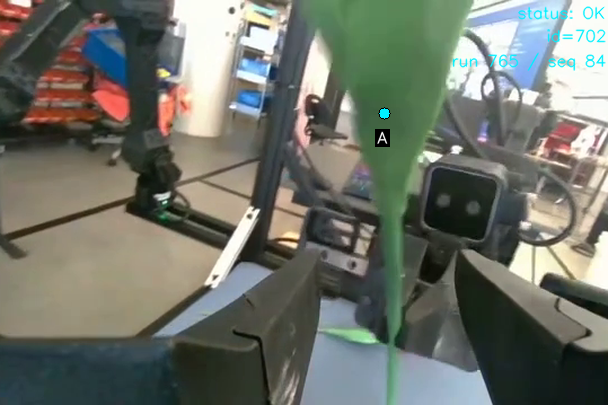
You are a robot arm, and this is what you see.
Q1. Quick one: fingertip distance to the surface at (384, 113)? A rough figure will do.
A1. Around 5 centimeters.

